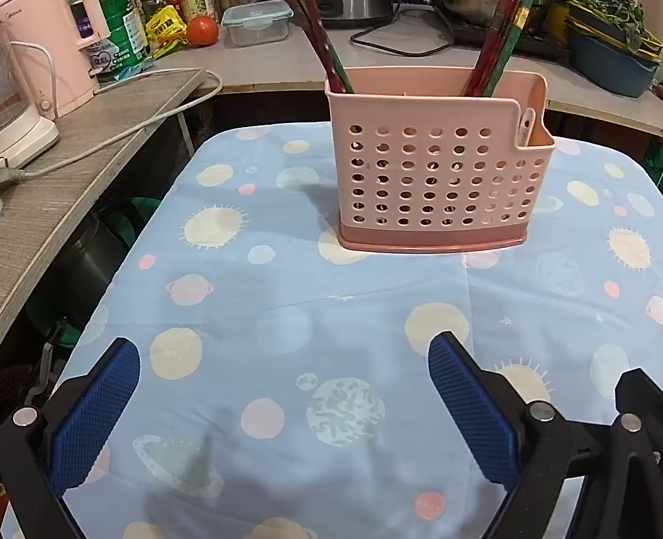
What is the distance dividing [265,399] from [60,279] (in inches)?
16.20

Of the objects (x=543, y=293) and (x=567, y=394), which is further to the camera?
(x=543, y=293)

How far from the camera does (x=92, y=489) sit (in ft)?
0.615

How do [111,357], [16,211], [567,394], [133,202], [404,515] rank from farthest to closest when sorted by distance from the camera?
[133,202] > [16,211] > [567,394] > [404,515] > [111,357]

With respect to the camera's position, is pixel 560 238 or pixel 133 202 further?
pixel 133 202

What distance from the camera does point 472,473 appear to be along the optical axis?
0.200m

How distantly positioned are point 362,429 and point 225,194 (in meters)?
0.288

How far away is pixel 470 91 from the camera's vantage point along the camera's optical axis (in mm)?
254

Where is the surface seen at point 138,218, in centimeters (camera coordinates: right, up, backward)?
(-33.9, 8.5, -57.7)

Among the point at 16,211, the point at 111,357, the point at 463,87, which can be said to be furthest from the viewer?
the point at 16,211

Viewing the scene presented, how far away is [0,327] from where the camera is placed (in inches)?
8.14

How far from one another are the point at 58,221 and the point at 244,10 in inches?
25.14

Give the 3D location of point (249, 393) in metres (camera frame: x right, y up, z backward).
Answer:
(-0.056, -0.089, -0.246)

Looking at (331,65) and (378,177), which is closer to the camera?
(331,65)

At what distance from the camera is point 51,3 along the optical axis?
0.325 m

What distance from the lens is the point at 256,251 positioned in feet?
1.089

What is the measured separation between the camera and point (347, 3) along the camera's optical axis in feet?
2.034

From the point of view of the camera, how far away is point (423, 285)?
11.65 inches

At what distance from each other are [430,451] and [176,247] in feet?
0.953

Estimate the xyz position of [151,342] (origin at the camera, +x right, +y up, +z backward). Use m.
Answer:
(-0.145, -0.063, -0.271)

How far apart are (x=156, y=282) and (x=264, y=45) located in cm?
56.9

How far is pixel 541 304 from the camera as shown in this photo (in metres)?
0.272

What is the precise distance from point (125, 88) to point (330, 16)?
1.488 feet
